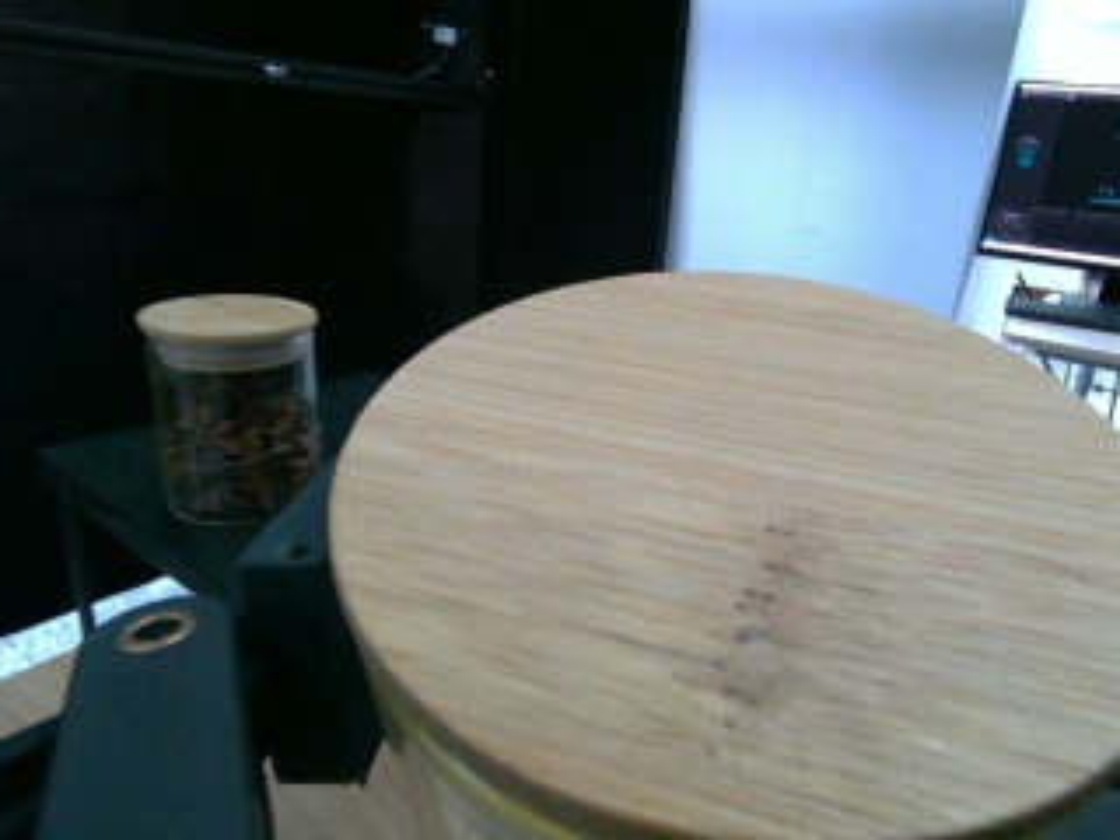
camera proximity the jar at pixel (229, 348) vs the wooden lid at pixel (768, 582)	wooden lid
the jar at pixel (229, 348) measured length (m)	0.097
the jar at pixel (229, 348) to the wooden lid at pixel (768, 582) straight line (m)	0.291
